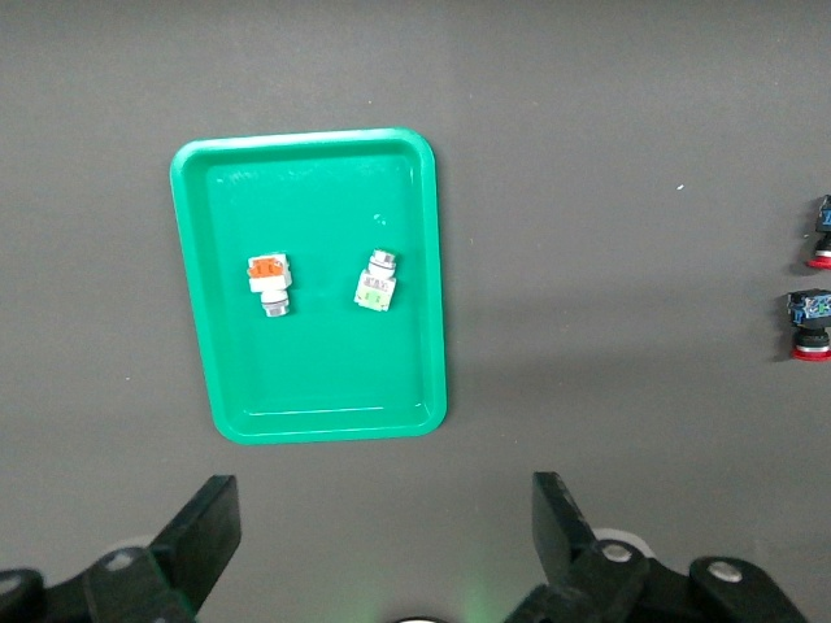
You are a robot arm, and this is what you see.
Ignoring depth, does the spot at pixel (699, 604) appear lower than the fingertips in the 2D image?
yes
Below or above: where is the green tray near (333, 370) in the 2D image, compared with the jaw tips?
above
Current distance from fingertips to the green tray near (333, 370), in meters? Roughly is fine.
0.43m
